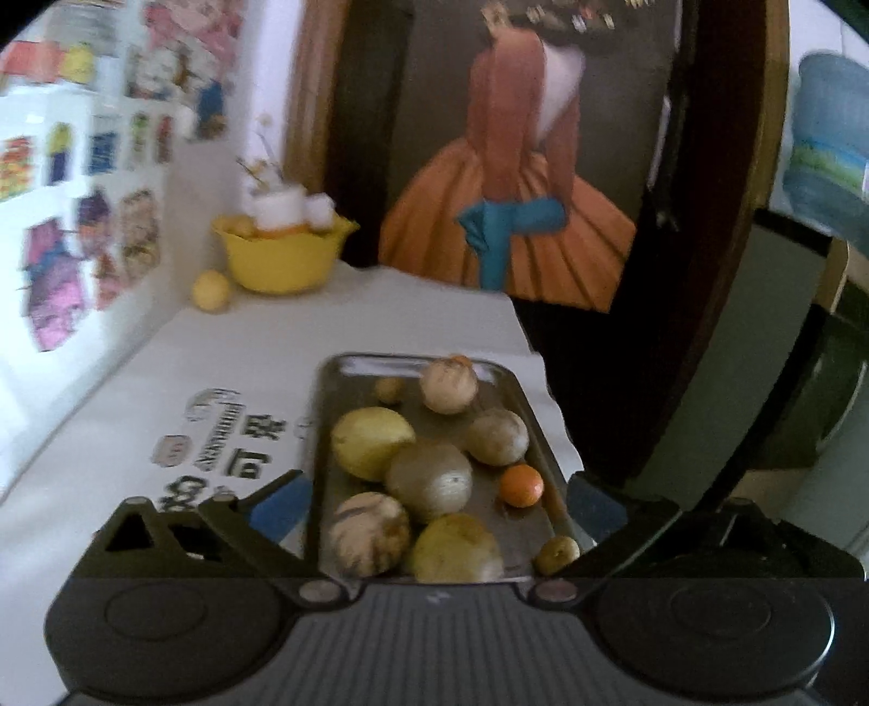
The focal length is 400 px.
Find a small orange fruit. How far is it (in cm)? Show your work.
Pixel: (520, 481)
Opposite edges: (521, 464), (521, 507)
Span in the image = 507 − 464 = 43 px
Physical span ≈ 3.2 cm
Distance from the camera = focal length × physical span ÷ span in the image = 400 × 3.2 ÷ 43 = 29.8 cm
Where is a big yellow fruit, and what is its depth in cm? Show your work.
Pixel: (366, 437)
Opposite edges: (344, 470), (392, 410)
Span in the image = √((392 − 344)² + (470 − 410)²) = 77 px
Physical span ≈ 5.4 cm
Distance from the camera = focal length × physical span ÷ span in the image = 400 × 5.4 ÷ 77 = 28.1 cm
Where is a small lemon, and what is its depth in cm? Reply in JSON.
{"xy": [209, 292], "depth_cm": 45.5}
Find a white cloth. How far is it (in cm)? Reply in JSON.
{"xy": [264, 349], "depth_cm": 42.5}
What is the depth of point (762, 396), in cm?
56.6
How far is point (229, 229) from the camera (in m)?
0.509
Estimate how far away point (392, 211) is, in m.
0.839
